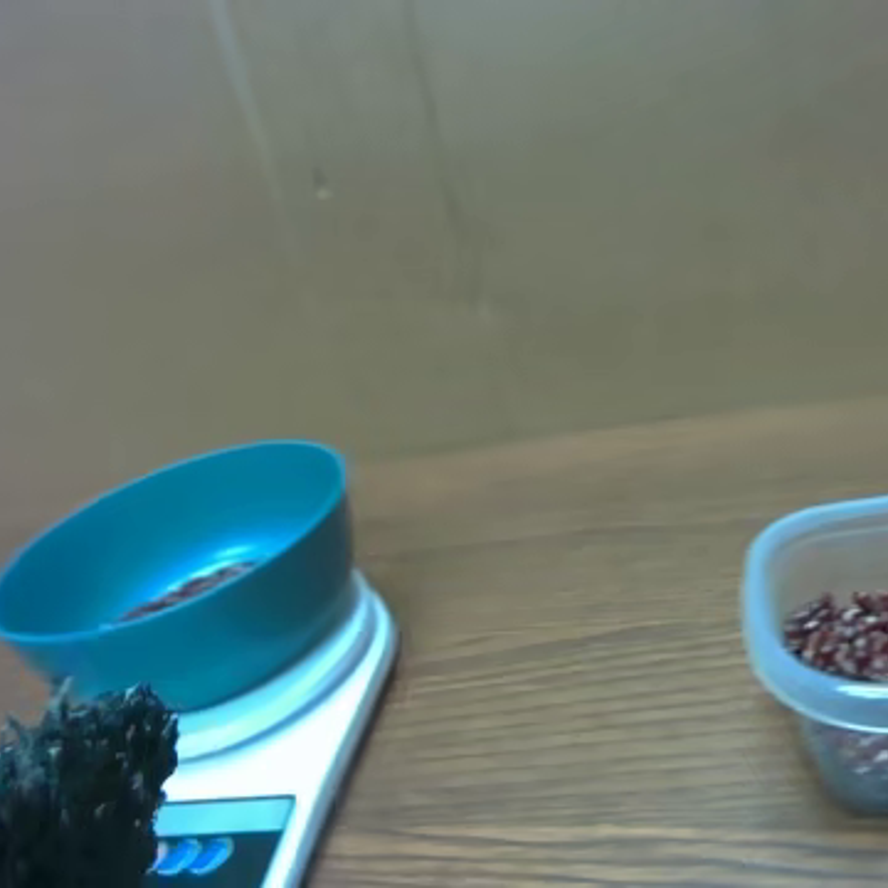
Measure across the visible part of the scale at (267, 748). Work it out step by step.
Actual size ≈ 6.9 cm
Edges: (205, 709), (347, 771)
Size in the image = √((347 − 205)² + (771 − 709)²) = 155 px
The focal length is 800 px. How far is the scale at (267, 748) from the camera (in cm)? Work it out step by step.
Depth = focal length × actual size ÷ size in the image = 800 × 6.9 ÷ 155 = 35.6 cm
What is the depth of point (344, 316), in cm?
63.3
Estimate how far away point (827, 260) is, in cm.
55.9
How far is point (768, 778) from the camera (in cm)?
31.0
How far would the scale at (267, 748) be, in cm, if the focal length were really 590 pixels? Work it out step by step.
Depth = focal length × actual size ÷ size in the image = 590 × 6.9 ÷ 155 = 26.3 cm
